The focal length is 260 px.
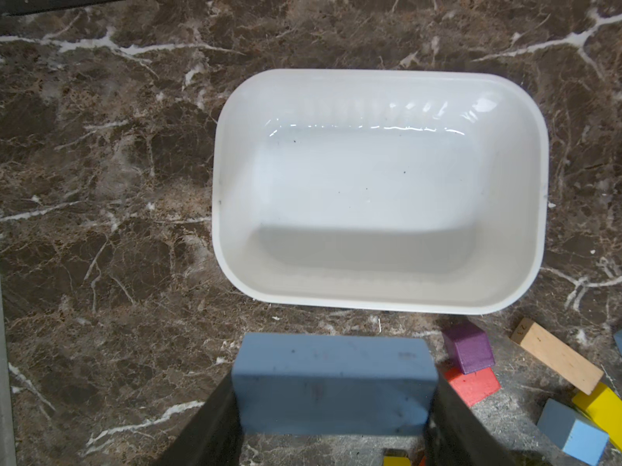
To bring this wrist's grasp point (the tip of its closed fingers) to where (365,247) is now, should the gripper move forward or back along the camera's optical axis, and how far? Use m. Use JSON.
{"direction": "forward", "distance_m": 0.154}

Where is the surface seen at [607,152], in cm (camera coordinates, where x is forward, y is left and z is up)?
(22.4, -28.2, 7.2)

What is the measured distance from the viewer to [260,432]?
8.6cm

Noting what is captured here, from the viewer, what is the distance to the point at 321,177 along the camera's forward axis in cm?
25.5

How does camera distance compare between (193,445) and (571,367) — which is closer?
(193,445)

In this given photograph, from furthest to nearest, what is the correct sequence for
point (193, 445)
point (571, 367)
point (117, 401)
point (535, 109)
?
point (117, 401) > point (571, 367) > point (535, 109) > point (193, 445)

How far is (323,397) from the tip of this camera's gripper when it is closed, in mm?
17

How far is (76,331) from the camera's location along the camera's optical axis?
0.292 m

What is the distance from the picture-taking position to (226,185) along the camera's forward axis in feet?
0.689

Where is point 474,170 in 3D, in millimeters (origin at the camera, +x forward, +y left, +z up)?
(236, -156, 56)

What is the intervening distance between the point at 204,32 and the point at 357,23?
0.154m

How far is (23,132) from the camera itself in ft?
0.982

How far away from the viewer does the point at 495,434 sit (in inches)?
9.34

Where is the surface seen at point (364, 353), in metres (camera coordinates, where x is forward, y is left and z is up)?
(0.082, -0.017, -0.036)

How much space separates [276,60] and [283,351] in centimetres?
26.8

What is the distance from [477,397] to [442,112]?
24.2 cm

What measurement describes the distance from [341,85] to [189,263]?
213mm

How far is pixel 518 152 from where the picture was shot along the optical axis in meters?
0.191

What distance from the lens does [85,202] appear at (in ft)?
0.953

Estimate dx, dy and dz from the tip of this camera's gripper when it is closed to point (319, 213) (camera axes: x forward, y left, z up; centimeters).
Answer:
(16.1, -0.1, 6.8)

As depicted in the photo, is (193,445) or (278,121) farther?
(278,121)

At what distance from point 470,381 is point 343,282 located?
14.5cm

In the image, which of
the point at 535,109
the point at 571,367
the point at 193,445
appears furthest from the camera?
the point at 571,367

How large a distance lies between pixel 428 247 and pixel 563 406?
179 mm

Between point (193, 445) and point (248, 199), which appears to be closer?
point (193, 445)

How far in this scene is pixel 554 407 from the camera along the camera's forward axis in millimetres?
222

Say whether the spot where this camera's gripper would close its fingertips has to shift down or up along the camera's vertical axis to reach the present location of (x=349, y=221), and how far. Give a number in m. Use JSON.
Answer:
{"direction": "up", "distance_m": 0.061}
